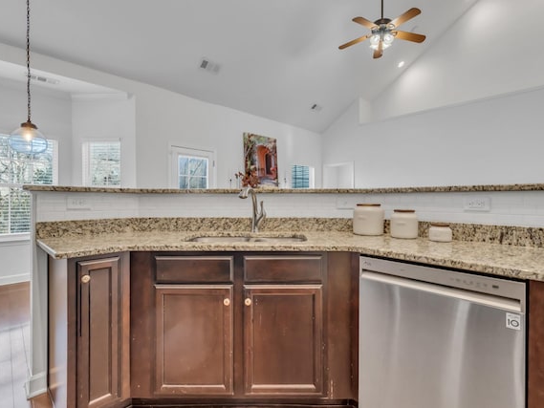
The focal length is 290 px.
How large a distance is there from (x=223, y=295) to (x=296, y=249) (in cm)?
44

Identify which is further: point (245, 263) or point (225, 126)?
point (225, 126)

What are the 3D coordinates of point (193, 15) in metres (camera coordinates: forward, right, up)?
(3.45, -0.92, 2.22)

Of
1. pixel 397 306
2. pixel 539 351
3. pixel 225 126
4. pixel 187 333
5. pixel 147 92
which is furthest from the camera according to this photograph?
pixel 225 126

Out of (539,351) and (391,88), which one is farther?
(391,88)

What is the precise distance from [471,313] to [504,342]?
0.39 feet

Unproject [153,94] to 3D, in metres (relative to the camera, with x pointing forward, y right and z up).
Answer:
(4.31, -1.74, 1.62)

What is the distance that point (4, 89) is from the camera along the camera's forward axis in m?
4.00

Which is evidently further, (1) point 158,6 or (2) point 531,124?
(2) point 531,124

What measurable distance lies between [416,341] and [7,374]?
97.8 inches

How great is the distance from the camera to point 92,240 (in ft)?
5.40

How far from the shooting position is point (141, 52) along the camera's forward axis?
373 centimetres

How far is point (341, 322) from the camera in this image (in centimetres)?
143

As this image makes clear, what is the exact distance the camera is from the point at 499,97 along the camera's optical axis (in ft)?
15.1

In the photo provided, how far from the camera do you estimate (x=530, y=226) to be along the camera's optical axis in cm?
135

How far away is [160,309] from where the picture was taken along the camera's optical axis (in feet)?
4.85

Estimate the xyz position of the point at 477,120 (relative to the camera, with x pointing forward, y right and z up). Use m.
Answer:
(4.83, 3.48, 1.41)

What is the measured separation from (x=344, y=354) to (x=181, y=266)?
92 cm

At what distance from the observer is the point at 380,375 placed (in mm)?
1309

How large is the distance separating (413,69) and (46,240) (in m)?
6.63

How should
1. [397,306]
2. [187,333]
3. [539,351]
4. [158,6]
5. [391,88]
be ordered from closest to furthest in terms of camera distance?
[539,351], [397,306], [187,333], [158,6], [391,88]

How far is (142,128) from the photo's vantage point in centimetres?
421

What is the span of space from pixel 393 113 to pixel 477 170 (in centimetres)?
211
